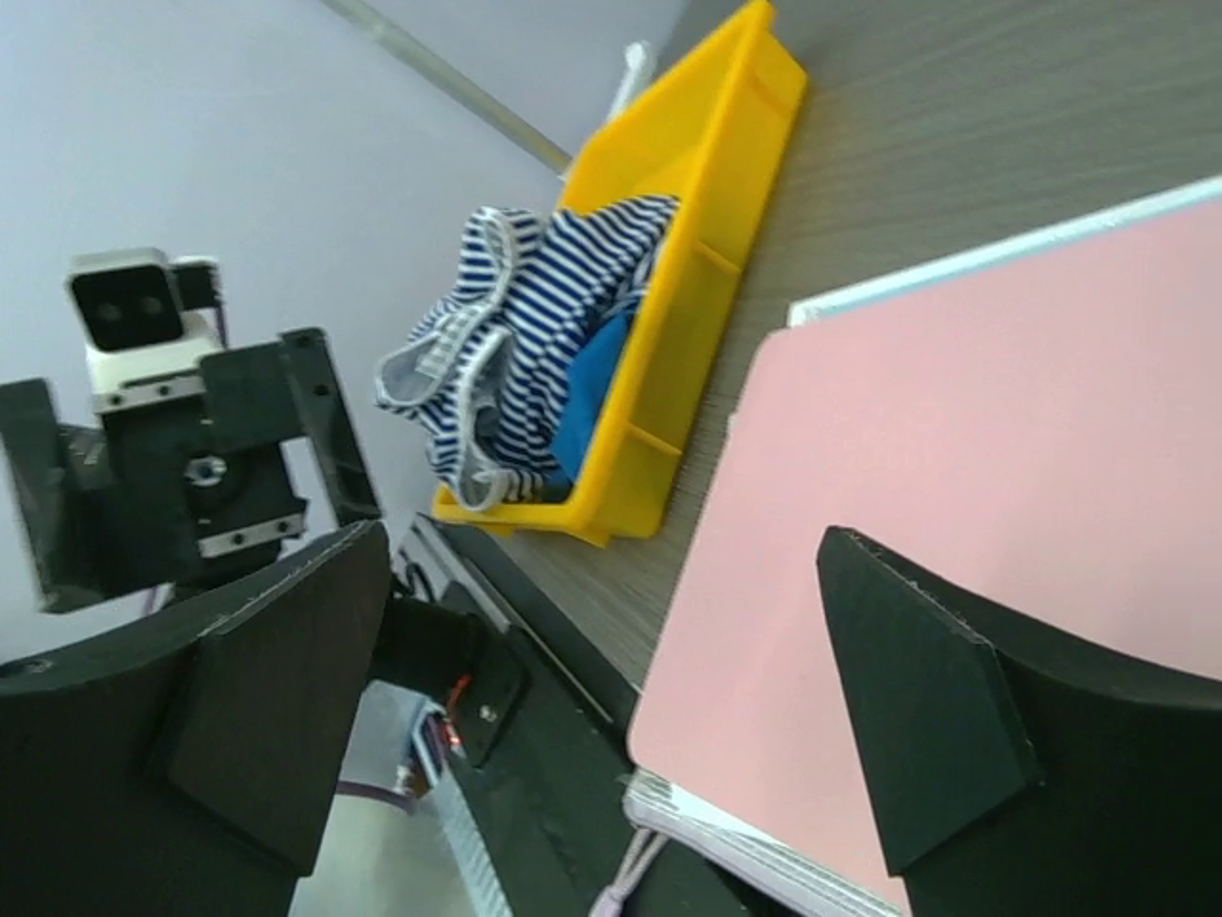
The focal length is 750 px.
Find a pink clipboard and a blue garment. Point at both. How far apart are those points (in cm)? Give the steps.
Pink clipboard: pixel (1012, 421), depth ≈ 24.4 cm
Blue garment: pixel (478, 377), depth ≈ 47.9 cm
Offset in the image plane ≈ 22.1 cm
Depth offset = 47.9 − 24.4 = 23.5 cm
Distance = √(offset in the image plane² + depth offset²) = √(22.1² + 23.5²) = 32.3 cm
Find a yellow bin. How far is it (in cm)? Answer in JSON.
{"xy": [736, 132], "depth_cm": 46.3}
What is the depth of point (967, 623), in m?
0.10
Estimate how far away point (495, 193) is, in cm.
81.4
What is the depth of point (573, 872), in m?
0.36
